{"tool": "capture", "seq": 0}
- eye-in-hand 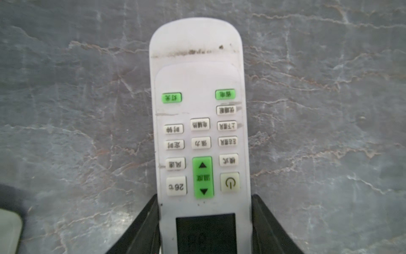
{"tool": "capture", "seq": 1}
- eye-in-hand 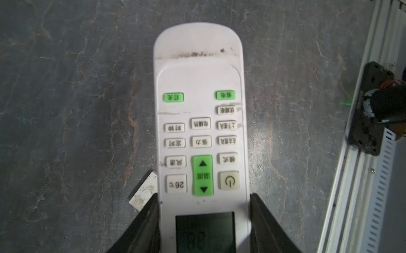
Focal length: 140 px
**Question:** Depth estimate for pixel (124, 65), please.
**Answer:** 25.4cm, roughly.

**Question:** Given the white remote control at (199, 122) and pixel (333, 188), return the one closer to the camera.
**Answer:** I'd say the white remote control at (199, 122).

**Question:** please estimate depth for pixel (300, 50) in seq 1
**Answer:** Around 31.6cm.

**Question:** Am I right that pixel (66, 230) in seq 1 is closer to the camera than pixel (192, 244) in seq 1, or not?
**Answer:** No

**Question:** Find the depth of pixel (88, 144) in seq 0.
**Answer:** It's 9.8cm away.

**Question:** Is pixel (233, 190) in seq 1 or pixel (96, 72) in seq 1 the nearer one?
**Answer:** Pixel (233, 190) in seq 1 is in front.

